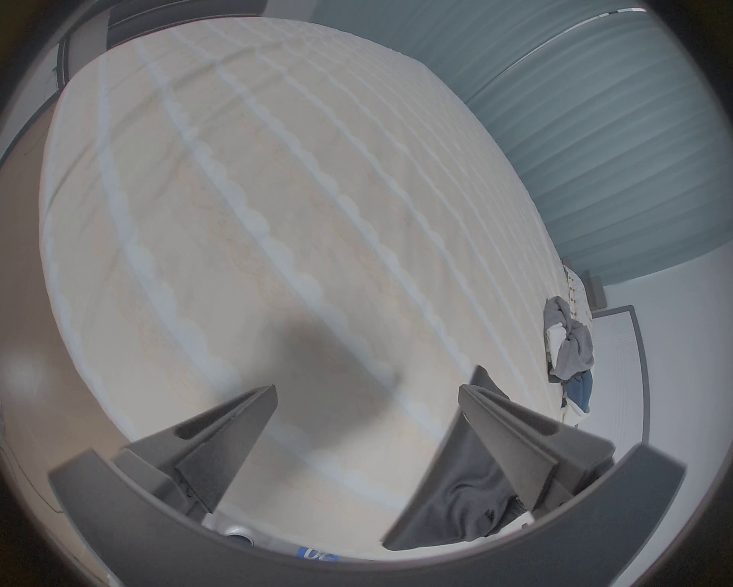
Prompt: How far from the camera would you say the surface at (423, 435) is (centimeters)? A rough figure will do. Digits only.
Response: 15

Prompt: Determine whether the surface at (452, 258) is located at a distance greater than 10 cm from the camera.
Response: yes

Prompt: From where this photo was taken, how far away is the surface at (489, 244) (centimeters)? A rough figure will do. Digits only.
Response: 30

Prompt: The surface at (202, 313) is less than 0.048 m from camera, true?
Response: no

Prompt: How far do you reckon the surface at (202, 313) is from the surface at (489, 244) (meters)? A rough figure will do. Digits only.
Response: 0.38

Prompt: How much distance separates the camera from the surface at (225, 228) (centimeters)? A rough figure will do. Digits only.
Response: 11

